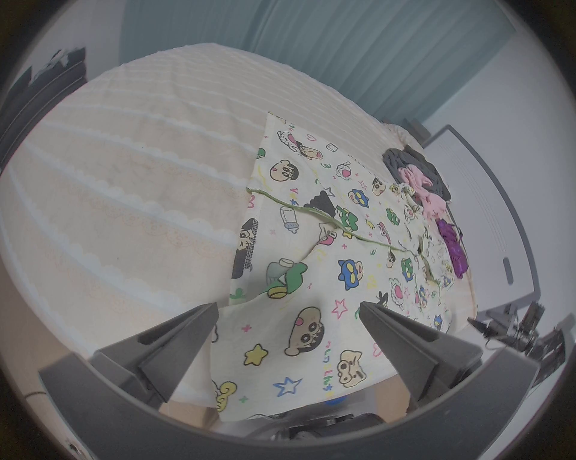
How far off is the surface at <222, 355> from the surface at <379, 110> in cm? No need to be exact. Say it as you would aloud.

one hundred ninety-one centimetres

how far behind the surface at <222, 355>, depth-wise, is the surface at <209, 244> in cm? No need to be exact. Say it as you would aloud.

four centimetres

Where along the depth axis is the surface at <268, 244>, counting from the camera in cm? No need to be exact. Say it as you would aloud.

sixteen centimetres

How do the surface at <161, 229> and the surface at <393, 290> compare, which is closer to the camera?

the surface at <161, 229>

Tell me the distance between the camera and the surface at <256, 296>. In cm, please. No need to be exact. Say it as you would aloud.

thirteen centimetres

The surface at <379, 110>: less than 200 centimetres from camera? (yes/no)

yes

